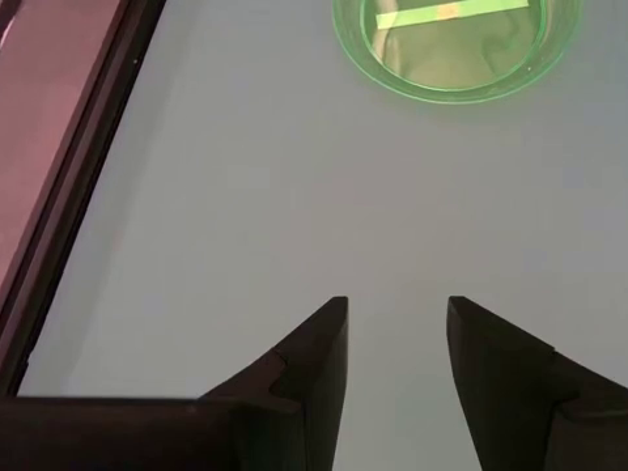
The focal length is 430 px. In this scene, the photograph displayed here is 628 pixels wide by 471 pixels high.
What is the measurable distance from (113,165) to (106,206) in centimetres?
2.8

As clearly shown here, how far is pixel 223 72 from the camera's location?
290mm

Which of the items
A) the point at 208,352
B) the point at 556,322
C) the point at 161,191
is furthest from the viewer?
the point at 161,191

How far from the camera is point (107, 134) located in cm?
29.0

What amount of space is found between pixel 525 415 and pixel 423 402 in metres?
0.166

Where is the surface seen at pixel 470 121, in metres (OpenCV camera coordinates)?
(0.095, -0.069, 0.249)

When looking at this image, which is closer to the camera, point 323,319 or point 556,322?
point 323,319

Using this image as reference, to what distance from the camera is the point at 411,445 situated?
0.698 ft

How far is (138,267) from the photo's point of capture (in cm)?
26.7

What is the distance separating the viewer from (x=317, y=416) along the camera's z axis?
0.065 m

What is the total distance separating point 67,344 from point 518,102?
0.306 m

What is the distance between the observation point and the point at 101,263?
0.272m

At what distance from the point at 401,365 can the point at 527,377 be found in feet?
0.552

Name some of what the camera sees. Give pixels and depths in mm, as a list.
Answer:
- lime-green plate (454,47): 262 mm

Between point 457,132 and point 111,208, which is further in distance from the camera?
point 111,208

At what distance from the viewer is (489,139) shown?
0.244 metres

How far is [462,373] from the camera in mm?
90

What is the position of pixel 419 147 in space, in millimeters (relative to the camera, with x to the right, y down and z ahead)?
(64, -53, 251)
